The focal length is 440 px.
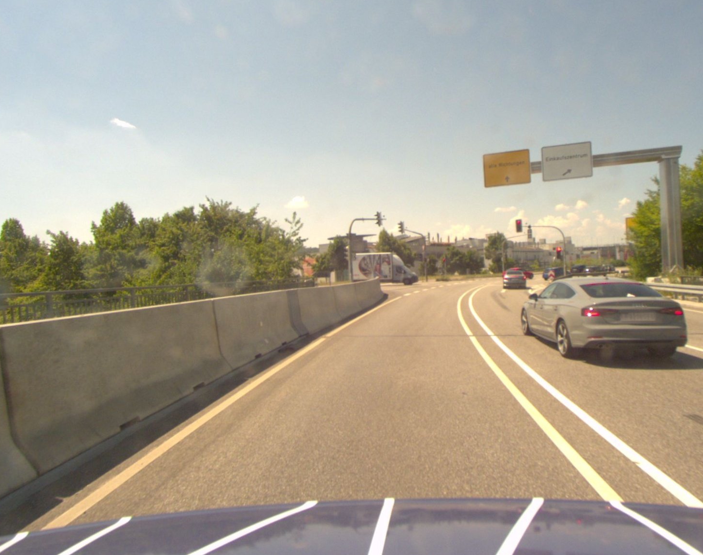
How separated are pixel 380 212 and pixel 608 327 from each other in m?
35.7

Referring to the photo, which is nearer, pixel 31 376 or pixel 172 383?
pixel 31 376

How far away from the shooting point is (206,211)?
28.5 meters

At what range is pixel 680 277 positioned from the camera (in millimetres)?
19384

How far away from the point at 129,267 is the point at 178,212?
9.80 m

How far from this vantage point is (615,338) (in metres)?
5.51

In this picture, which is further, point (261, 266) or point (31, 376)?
point (261, 266)

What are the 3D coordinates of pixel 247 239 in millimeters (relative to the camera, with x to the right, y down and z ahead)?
(-5828, -2176, 26050)

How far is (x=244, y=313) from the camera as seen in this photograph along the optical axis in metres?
7.98

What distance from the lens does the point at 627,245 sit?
28556 millimetres

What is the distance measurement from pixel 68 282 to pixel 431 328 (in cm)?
3358

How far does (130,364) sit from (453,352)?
5658 mm

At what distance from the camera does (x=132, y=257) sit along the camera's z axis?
35.6m

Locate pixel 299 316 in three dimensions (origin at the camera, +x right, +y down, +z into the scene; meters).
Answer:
(-1.23, 0.98, 11.11)

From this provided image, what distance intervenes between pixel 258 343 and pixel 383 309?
11.3 meters

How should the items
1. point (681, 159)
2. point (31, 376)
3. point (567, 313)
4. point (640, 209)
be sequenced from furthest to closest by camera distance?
point (640, 209)
point (681, 159)
point (567, 313)
point (31, 376)

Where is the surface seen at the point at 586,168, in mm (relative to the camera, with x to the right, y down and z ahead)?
(13344, -6156, 23679)

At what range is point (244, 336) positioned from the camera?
7935mm

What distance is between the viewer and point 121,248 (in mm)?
35706

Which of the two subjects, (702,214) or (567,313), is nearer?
(567,313)

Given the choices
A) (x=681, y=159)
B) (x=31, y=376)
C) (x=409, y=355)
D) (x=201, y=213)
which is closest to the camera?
(x=31, y=376)

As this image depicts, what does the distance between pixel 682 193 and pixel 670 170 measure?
1.36 m

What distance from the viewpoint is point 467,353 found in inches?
325
